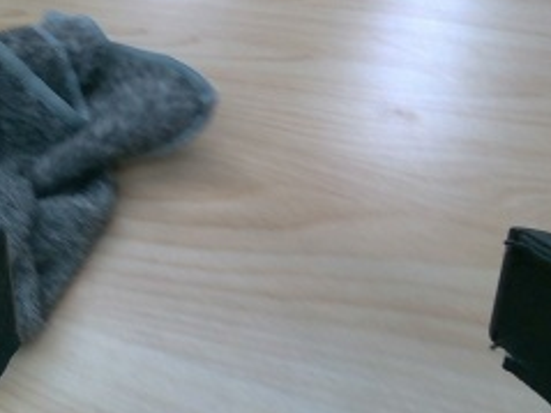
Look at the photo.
farther item, point (x=482, y=63) vs point (x=494, y=158): point (x=482, y=63)
point (x=234, y=178) distance from viewpoint: 21.9 cm
sensor-to-point (x=342, y=326) distance: 17.8 cm
direct distance point (x=222, y=1)–point (x=455, y=411): 26.3 cm
depth of point (x=372, y=206): 21.3 cm
